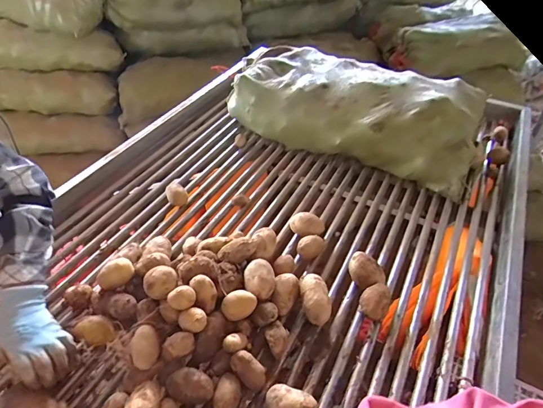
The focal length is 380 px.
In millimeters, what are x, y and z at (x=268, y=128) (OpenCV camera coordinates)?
(-10, -234, 1168)

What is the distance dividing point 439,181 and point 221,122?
0.714m

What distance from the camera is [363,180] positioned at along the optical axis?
1079 mm

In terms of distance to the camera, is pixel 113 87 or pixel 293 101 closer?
pixel 293 101

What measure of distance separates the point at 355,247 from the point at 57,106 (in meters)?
1.906

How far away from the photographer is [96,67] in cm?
196.5

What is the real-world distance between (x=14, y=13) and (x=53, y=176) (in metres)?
0.808

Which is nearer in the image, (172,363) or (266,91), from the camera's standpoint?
(172,363)

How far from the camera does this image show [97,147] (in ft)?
6.645

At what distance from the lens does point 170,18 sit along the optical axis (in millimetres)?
2058

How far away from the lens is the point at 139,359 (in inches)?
24.10

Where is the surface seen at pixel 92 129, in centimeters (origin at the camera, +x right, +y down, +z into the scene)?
(-97.8, -40.7, 204.7)

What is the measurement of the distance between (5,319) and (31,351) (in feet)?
0.235

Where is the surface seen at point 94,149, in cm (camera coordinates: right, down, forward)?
(-95.5, -29.7, 203.0)

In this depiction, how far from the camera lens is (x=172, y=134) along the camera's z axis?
1170mm

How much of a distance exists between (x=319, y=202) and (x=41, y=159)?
1.713 metres

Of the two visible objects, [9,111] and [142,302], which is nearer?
[142,302]

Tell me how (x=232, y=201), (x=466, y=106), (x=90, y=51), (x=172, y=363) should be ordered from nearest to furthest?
(x=172, y=363), (x=232, y=201), (x=466, y=106), (x=90, y=51)

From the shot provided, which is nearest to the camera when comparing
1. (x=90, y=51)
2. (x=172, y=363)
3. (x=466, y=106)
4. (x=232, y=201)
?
(x=172, y=363)

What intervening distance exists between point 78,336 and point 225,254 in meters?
0.294

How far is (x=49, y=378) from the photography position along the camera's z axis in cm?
58.8

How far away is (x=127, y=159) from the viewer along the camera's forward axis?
1072 mm

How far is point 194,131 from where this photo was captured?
1.266 m
